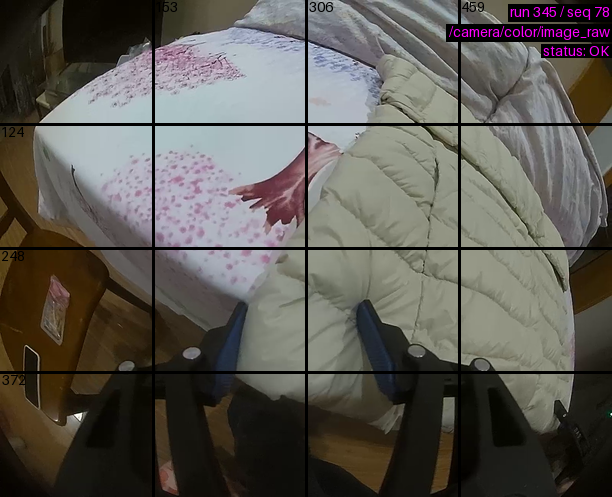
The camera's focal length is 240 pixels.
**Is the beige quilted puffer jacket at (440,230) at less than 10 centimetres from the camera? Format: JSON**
{"answer": false}

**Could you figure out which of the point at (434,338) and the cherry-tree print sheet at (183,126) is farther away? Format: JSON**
{"answer": "cherry-tree print sheet at (183,126)"}

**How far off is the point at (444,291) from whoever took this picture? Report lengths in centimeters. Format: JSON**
{"answer_cm": 12.7}

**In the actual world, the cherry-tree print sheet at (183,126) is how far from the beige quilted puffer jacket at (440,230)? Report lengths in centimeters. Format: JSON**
{"answer_cm": 20.5}

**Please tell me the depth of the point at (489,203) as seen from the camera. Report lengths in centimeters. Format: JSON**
{"answer_cm": 19.3}

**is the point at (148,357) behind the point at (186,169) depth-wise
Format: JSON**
{"answer": true}

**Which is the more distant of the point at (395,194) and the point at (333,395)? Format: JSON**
{"answer": "point at (395,194)"}

